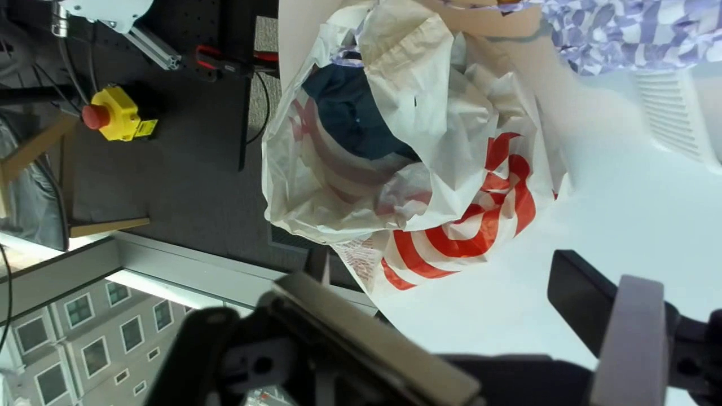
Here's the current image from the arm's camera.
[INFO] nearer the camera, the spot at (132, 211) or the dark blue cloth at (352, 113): the dark blue cloth at (352, 113)
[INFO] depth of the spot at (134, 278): 84.4 inches
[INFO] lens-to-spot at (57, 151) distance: 67.6 inches
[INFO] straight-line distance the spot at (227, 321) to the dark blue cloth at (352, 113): 17.5 inches
